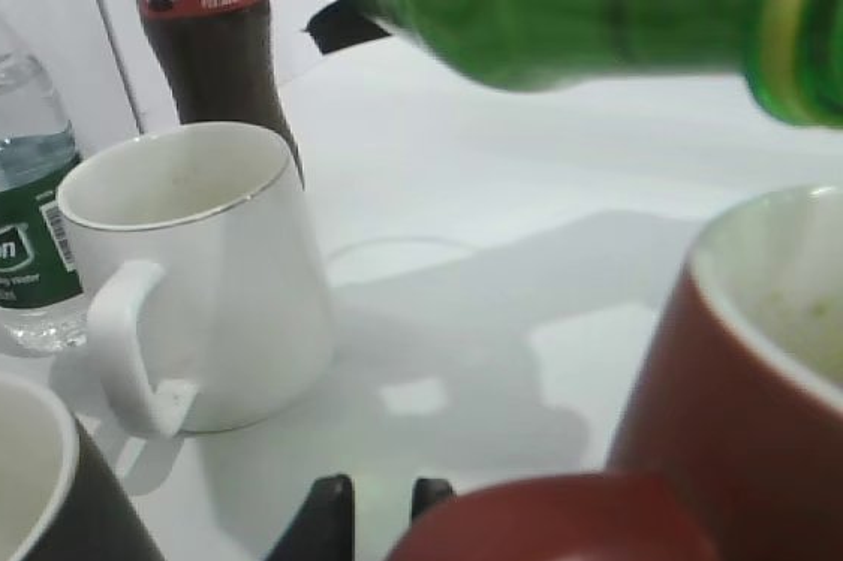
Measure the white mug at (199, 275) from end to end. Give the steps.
True span ~ 11.7 cm
Edges: (167, 130), (233, 428)
Span in pixels = sqrt((233 - 167)**2 + (428 - 130)**2) = 305 px
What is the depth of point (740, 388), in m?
0.065
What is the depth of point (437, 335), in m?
0.307
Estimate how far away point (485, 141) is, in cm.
45.0
